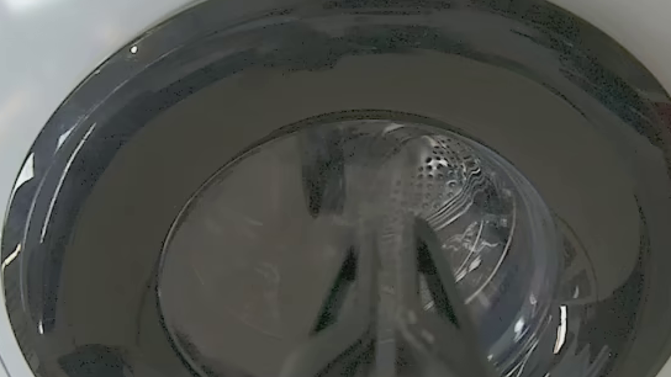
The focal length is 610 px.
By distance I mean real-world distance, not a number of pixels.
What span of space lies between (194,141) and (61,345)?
7.56 inches

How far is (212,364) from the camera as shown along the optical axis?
0.499 metres

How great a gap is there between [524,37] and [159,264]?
28.4cm

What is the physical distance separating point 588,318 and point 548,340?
4.1cm

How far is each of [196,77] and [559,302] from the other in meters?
0.310

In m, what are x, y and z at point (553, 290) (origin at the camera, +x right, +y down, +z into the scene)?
(0.164, 0.077, 0.452)

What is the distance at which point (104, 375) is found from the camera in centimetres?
46.2

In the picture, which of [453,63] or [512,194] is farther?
[512,194]

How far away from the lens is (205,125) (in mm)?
346

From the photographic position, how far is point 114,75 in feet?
1.054

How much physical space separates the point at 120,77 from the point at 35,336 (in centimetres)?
21.3

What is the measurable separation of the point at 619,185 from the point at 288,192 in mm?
220

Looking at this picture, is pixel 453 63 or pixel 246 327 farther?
pixel 246 327

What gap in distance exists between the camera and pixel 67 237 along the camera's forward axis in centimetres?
38.9

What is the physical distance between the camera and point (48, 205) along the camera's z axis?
0.373 meters

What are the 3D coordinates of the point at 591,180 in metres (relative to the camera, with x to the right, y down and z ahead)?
(0.158, -0.004, 0.364)

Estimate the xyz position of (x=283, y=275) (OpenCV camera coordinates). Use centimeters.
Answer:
(-4.0, 6.8, 48.0)

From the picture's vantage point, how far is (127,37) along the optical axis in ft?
1.158

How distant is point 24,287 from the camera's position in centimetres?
41.0

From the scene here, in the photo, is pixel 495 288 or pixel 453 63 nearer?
pixel 453 63

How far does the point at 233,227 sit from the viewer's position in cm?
44.4
